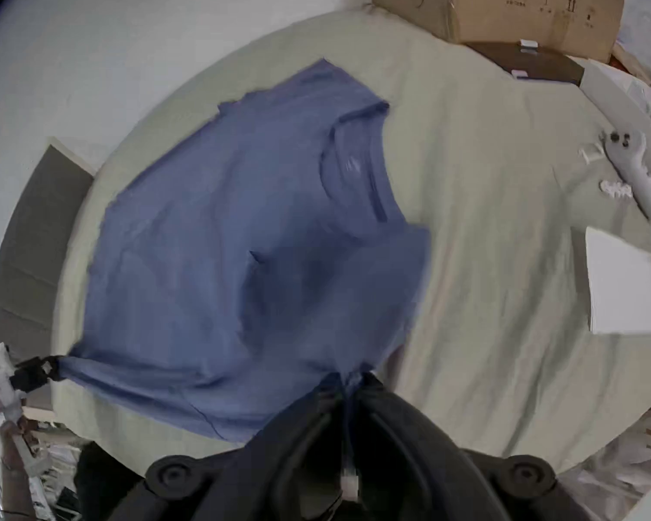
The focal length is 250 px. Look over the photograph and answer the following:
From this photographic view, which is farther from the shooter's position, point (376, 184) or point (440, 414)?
point (376, 184)

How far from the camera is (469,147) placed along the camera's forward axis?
8.13 inches

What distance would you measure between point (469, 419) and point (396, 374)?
6.5 centimetres

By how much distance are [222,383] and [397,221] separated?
220mm

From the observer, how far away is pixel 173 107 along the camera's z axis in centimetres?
60.7

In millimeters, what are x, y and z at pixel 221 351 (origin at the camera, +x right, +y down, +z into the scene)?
(-101, 85, 215)

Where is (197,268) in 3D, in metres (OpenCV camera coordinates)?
(-0.149, 0.007, 0.262)

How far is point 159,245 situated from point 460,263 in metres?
0.37

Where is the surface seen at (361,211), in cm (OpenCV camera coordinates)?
(3.2, -4.5, 21.8)

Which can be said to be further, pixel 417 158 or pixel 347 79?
pixel 347 79

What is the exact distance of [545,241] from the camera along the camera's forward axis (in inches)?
5.95

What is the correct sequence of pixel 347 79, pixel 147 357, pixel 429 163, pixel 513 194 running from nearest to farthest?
pixel 513 194 → pixel 429 163 → pixel 147 357 → pixel 347 79

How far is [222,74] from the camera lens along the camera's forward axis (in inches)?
21.66

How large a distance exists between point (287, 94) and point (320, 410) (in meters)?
0.42

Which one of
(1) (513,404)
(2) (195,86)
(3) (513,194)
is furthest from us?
(2) (195,86)

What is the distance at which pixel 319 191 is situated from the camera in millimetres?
241

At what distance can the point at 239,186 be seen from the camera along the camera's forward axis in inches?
11.31

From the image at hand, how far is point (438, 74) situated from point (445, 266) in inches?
11.71

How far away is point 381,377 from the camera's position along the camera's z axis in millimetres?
164

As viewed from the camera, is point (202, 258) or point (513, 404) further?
point (202, 258)

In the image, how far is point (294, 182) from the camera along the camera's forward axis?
257 millimetres

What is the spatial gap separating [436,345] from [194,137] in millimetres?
512

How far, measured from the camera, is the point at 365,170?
23.1 cm
